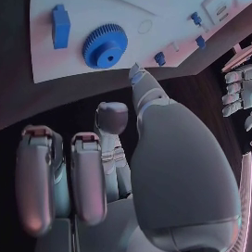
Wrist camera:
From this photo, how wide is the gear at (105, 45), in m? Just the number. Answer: 0.06
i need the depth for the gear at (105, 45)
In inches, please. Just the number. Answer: 5
